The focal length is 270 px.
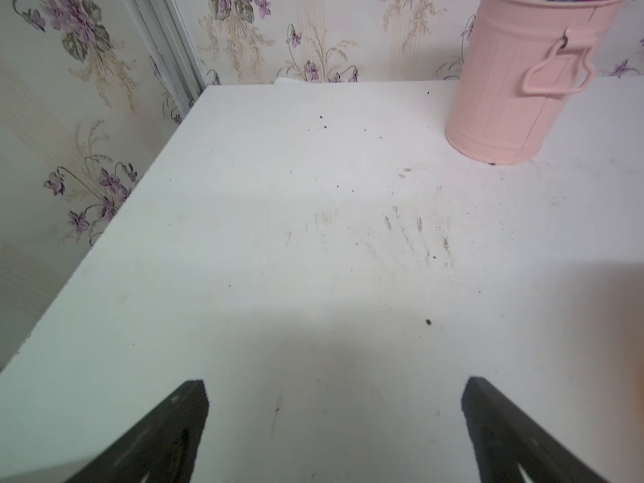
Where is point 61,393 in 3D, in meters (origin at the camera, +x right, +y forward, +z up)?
(-0.163, 0.179, -0.089)

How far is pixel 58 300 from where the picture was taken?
22.0cm

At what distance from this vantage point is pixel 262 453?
0.147 meters

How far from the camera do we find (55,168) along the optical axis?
273mm

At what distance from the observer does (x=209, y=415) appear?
0.161 metres

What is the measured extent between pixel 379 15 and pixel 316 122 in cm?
16.5

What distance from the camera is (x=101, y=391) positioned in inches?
6.95

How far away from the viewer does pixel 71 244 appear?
0.284m

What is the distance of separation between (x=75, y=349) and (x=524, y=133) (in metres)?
0.383

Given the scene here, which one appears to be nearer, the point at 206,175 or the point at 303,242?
the point at 303,242

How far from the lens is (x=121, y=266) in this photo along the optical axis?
0.232 m

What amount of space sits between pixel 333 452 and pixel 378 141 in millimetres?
262

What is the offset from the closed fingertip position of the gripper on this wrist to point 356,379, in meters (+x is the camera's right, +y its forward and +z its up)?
(0.016, 0.066, -0.028)

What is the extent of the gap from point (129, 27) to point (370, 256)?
40.6 cm

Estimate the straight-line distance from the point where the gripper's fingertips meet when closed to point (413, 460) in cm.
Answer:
8.0

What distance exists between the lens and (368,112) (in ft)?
1.083

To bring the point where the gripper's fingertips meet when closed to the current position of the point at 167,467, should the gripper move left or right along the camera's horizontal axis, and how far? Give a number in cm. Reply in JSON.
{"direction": "left", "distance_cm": 5.0}

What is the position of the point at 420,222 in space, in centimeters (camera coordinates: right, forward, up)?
(8.3, 22.2, 1.5)

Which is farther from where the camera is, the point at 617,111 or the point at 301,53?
the point at 301,53

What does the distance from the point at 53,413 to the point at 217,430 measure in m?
0.105

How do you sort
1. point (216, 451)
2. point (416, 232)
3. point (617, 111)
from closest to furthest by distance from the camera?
point (216, 451) < point (416, 232) < point (617, 111)

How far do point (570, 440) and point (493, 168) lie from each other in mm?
202

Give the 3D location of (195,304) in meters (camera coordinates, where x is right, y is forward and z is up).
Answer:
(-0.092, 0.203, -0.043)

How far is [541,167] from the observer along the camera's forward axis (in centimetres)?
24.3

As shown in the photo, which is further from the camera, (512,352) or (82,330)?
(82,330)

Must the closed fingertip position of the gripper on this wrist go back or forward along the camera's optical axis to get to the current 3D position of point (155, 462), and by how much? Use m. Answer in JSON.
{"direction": "back", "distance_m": 0.022}

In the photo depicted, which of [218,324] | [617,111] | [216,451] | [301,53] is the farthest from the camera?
[301,53]
